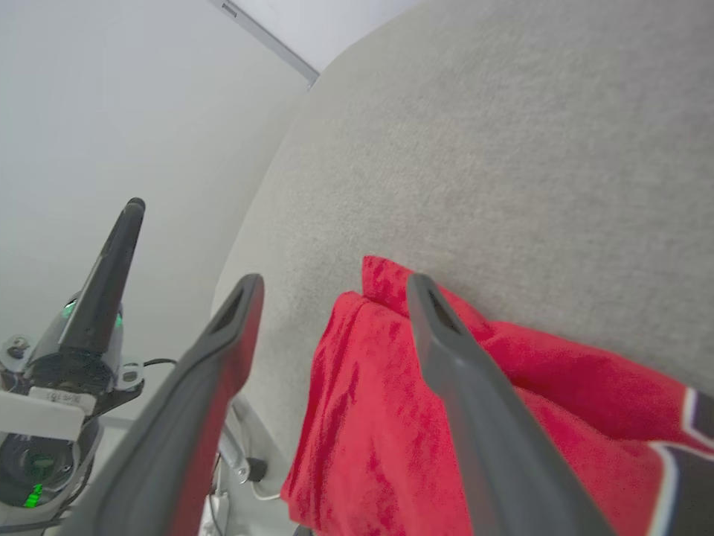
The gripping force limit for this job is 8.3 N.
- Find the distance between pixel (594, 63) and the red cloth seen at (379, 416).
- 22.2 centimetres.
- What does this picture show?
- Two dark gripper fingers are over a crumpled red cloth with black and white trim on a grey surface, with some equipment and cables at the lower left.
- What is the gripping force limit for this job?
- The gripping force limit is 8.3 N.
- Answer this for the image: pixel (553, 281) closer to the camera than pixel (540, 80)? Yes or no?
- Yes.
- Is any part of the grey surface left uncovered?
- Yes, most of it.
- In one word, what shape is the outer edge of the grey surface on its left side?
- Curved
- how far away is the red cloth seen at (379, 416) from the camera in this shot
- 17.9 centimetres.
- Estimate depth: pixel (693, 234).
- 14.3 centimetres.
